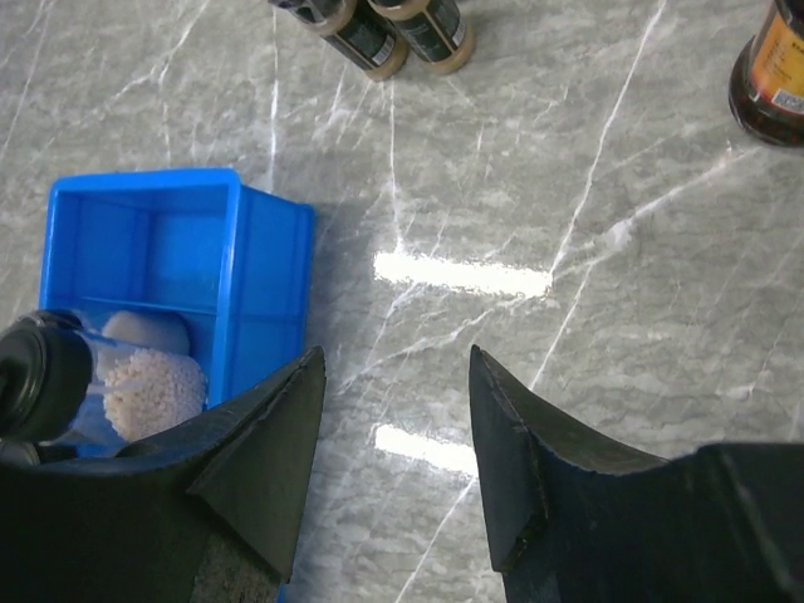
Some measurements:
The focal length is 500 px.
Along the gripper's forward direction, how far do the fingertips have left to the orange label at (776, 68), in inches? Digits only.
5

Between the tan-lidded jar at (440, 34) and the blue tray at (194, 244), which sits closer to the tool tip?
tan-lidded jar

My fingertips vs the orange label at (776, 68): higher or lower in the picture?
lower

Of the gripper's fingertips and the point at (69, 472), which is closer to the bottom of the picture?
the point at (69, 472)

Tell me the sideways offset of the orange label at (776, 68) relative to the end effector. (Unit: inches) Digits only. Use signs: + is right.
6

